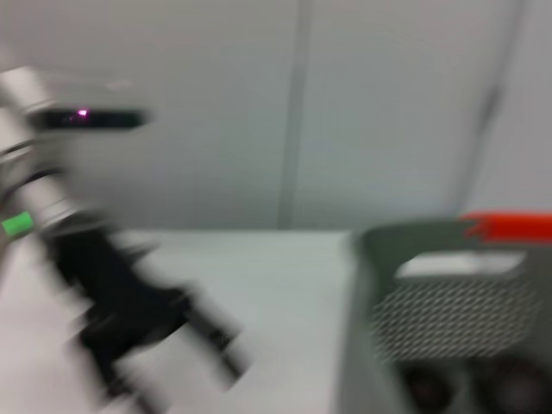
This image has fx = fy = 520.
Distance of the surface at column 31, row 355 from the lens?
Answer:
19.8 inches
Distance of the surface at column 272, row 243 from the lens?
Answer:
27.8 inches
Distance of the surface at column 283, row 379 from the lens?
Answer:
20.2 inches
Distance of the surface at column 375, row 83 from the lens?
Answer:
26.4 inches
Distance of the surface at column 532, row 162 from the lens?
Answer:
25.7 inches
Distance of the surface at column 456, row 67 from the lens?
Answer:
26.4 inches
